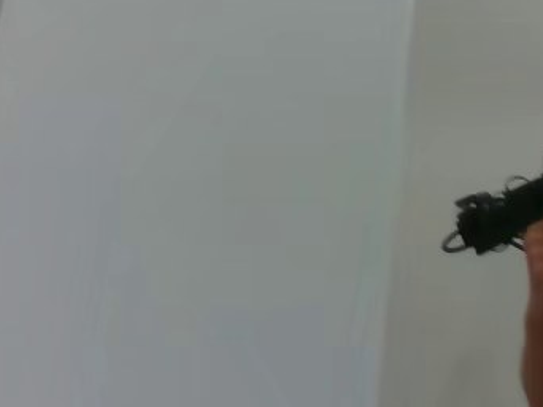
From the camera's point of view, which is nearer: the spot at x=348, y=253 or the spot at x=515, y=263? spot at x=348, y=253
Of the spot at x=507, y=355 and the spot at x=86, y=226, which sits deeper in the scene? spot at x=507, y=355
What's the distance to the spot at x=431, y=116 from the camera position (m)? Digits only. 1.75
